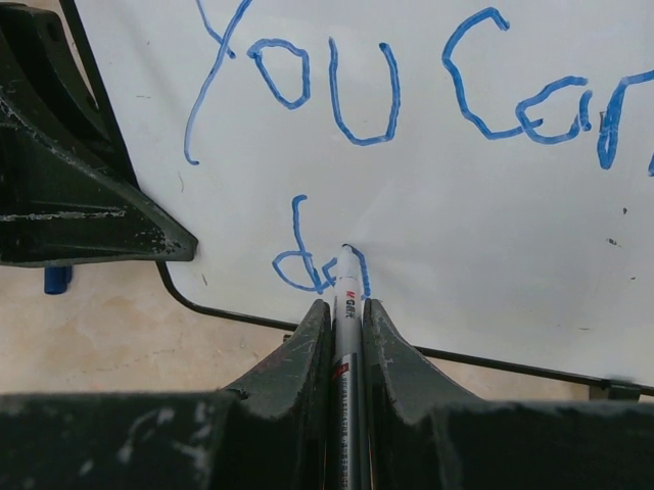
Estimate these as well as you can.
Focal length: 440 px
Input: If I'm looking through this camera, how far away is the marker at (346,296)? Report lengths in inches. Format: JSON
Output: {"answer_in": 5.6}
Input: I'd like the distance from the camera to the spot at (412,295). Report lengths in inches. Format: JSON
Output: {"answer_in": 7.8}
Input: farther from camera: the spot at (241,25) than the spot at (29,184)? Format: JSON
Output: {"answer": false}
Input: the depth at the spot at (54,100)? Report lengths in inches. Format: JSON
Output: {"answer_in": 8.1}
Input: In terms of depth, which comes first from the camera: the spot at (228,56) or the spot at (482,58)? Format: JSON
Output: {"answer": "spot at (482,58)"}
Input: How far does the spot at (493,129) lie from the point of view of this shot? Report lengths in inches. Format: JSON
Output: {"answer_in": 5.6}
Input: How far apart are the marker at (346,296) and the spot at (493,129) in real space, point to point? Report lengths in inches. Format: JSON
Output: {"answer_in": 2.9}
